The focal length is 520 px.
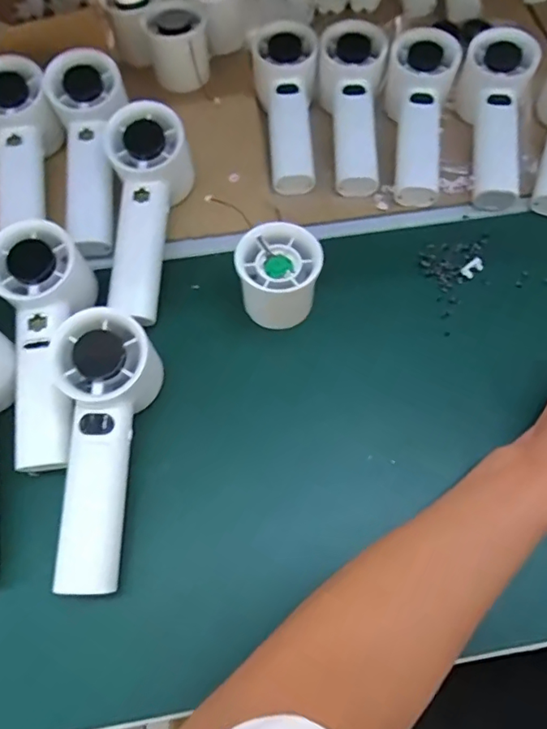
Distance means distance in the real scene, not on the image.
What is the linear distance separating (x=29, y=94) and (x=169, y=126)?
0.413 ft

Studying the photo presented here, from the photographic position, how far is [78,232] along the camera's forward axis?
0.392 m

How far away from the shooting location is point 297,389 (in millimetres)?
367

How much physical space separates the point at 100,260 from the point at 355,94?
25.2 centimetres

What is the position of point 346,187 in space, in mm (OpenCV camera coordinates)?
(59, -142, 420)

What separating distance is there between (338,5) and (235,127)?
213 mm

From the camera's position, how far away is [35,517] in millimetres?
318

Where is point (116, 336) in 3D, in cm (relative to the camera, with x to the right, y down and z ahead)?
(-9.6, -1.7, 31.9)

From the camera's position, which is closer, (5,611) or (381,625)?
(381,625)

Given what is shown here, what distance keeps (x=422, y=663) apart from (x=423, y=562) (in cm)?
4.4

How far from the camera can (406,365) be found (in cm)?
37.4

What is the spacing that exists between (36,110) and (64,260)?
145 mm

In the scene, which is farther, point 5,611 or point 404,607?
point 5,611

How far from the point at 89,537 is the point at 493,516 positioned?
0.219m

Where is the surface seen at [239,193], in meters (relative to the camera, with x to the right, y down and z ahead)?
(-0.029, -0.142, 0.432)

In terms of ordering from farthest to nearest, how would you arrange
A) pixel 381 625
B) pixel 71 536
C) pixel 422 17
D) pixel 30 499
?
1. pixel 422 17
2. pixel 30 499
3. pixel 71 536
4. pixel 381 625

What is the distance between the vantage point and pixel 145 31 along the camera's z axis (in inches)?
17.38

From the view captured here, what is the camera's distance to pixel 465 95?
0.468 m

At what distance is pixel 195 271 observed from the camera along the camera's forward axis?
1.308 feet

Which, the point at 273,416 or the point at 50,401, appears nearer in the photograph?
the point at 50,401

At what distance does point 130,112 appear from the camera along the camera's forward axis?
1.228 ft

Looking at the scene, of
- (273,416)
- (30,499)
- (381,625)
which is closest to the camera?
(381,625)

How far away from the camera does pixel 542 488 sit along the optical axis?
0.912 feet
